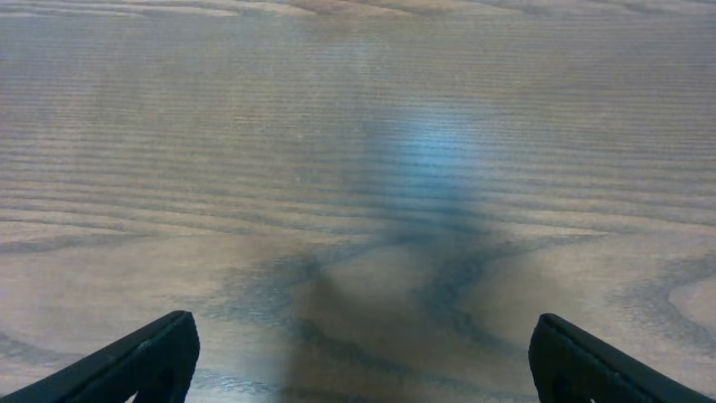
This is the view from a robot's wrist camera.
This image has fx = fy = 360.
> I want to know how far pixel (x=336, y=148) is from the camera.
[A] 8.9 inches [B] 16.8 inches
A
> Roughly how far is pixel (x=349, y=62) from pixel (x=336, y=148) in the actual scene?
[A] 2.9 inches [B] 1.4 inches
A
> Find the distance between pixel (x=213, y=369) and pixel (x=120, y=221).
[A] 4.1 inches [B] 5.9 inches
A
> Check which of pixel (x=349, y=62) and pixel (x=213, y=369) is farther from the camera.
[A] pixel (x=349, y=62) [B] pixel (x=213, y=369)
A
> Estimate the camera's range to pixel (x=166, y=141).
[A] 18.5 inches [B] 9.1 inches [C] 26.3 inches [D] 13.0 inches
B
> how about pixel (x=566, y=236), is it farther than 12 inches from the camera
[A] Yes [B] No
B
> Let me know the depth of pixel (x=482, y=280).
[A] 12.0 inches [B] 31.2 inches [C] 7.5 inches [D] 19.4 inches
C
